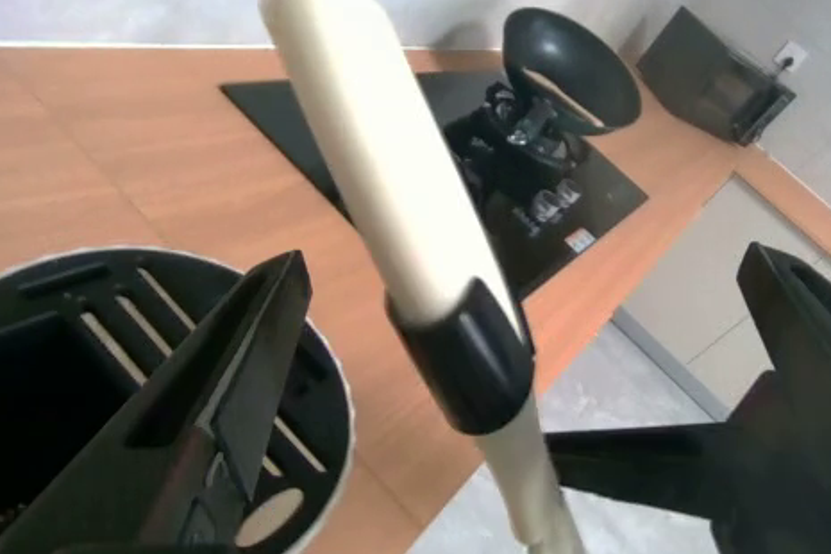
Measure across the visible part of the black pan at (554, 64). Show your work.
Actual size ≈ 26.5 cm
Edges: (505, 27), (630, 122)
Size in the image = √((630 − 505)² + (122 − 27)²) = 157 px
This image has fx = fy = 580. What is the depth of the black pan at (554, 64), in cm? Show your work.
Distance = focal length × actual size / size in the image = 580 × 26.5 / 157 = 97.9 cm
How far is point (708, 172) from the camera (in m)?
1.485
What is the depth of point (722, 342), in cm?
192.8
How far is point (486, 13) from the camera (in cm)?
101.7
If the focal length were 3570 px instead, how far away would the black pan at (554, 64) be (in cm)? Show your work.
Distance = focal length × actual size / size in the image = 3570 × 26.5 / 157 = 602.6 cm
